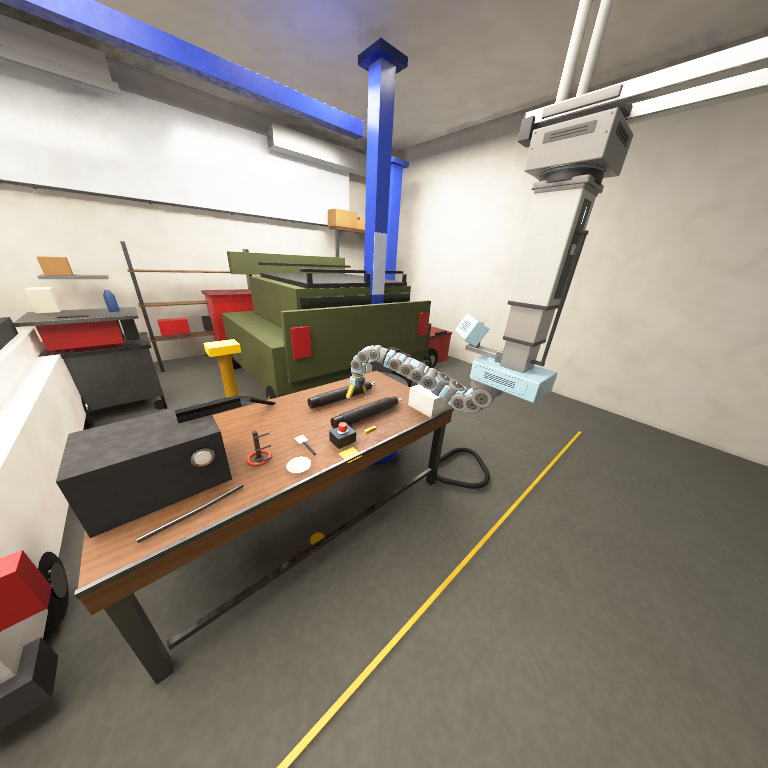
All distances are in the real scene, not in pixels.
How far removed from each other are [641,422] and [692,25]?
14.298 ft

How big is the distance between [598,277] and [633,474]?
2796mm

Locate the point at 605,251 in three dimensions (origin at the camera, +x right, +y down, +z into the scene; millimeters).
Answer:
(3169, -1896, 3860)

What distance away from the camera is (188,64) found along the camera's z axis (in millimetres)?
2247

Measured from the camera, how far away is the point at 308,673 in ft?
4.651

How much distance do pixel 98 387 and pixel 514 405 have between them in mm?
5486

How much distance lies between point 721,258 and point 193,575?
6007mm

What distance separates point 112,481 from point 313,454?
35.15 inches

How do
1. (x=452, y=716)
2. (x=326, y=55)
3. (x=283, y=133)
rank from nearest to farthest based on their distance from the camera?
(x=452, y=716) → (x=326, y=55) → (x=283, y=133)

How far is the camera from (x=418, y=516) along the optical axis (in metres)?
2.324

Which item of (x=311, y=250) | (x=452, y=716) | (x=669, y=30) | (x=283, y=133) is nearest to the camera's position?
(x=452, y=716)

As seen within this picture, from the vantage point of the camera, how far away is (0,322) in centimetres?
241.1

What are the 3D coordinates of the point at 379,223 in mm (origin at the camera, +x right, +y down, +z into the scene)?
(-60, -2139, 3597)

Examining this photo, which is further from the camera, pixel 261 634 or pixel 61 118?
pixel 61 118

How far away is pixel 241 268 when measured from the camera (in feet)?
15.087

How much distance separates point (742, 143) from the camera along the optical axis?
112.18 inches

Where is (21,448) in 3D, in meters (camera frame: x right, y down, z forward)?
(-2.190, 0.390, 1.630)

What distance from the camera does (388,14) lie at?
8.847 feet

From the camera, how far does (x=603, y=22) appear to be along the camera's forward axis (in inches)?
32.16

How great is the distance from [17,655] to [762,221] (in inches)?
256.39

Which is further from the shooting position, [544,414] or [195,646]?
[544,414]

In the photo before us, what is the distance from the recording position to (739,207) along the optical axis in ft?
9.694
